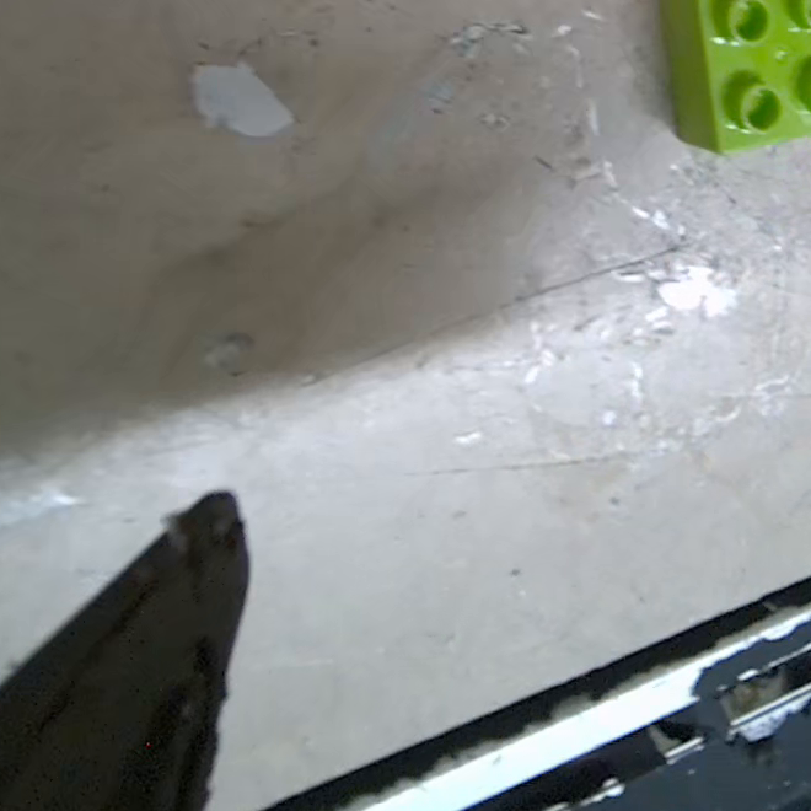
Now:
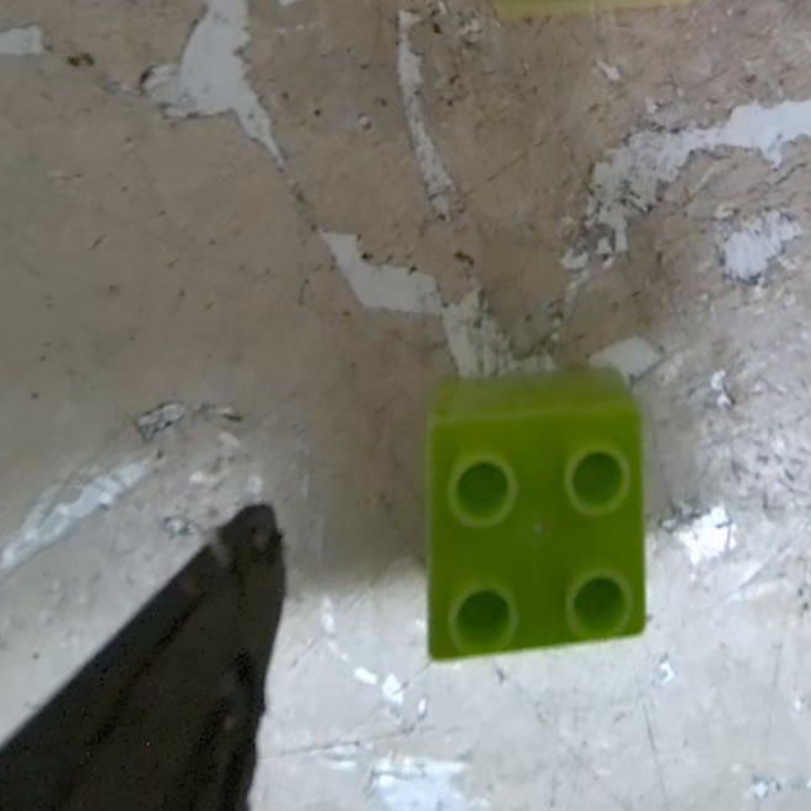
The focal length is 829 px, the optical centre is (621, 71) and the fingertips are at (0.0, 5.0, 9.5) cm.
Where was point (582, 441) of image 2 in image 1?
out of view
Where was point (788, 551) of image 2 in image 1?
out of view
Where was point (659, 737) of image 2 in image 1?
out of view
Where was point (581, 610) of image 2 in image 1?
out of view
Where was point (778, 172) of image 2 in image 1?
out of view
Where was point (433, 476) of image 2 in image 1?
[709, 24]
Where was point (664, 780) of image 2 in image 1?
out of view
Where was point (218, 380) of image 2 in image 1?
[504, 4]
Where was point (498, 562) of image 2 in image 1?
[766, 70]
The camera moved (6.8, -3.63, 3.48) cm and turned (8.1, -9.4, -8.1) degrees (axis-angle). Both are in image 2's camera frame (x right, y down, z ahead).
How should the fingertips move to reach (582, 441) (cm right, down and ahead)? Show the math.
Match in image 1: out of view, so can't triangulate
Depth: about 11.9 cm
Right of the camera: about -0.6 cm
Down from the camera: about 5.0 cm
Offset = (right, down, depth) - fingertips = (-0.6, 5.0, 11.9) - (0.0, 5.0, 9.5) = (-0.6, 0.0, 2.4) cm
Is that point where the fingertips would close? no
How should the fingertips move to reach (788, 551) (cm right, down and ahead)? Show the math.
Match in image 1: out of view, so can't triangulate
Depth: about 14.7 cm
Right of the camera: about 3.0 cm
Down from the camera: about 8.0 cm
Offset = (right, down, depth) - fingertips = (3.0, 8.0, 14.7) - (0.0, 5.0, 9.5) = (3.0, 3.0, 5.2) cm
Is that point where the fingertips would close? no
